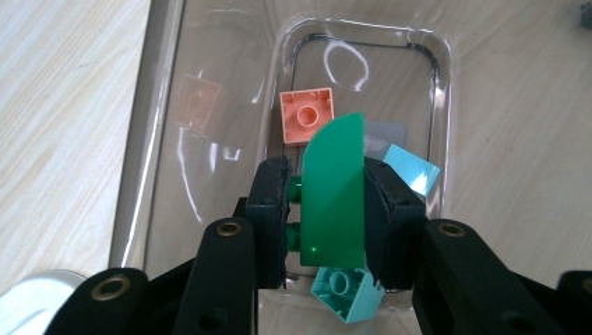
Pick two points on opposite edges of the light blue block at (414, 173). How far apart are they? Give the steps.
Real span ≈ 3.1 cm
Endpoints: (384, 159), (433, 183)
Span in the image = √((433 - 384)² + (183 - 159)²) = 55 px
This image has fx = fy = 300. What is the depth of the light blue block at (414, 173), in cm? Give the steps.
Depth = focal length · real span / span in the image = 300 · 3.1 / 55 = 16.9 cm
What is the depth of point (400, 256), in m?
0.077
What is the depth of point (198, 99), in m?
0.217
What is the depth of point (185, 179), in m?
0.213
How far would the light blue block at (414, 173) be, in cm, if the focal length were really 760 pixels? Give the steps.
Depth = focal length · real span / span in the image = 760 · 3.1 / 55 = 42.8 cm
